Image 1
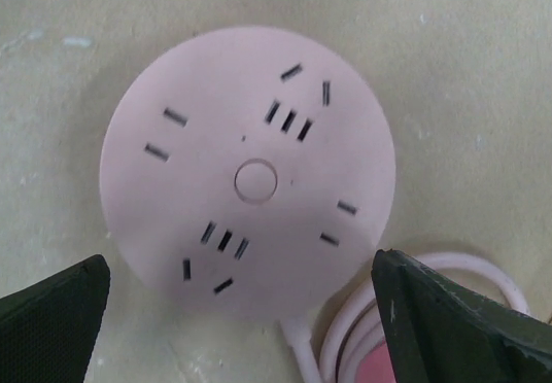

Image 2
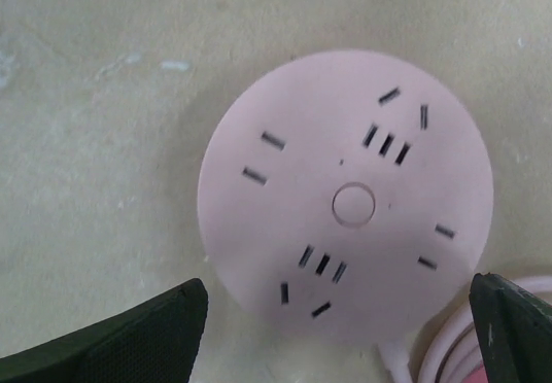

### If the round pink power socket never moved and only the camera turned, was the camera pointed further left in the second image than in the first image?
yes

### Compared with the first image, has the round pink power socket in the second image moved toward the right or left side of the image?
right

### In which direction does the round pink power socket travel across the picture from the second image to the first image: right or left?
left

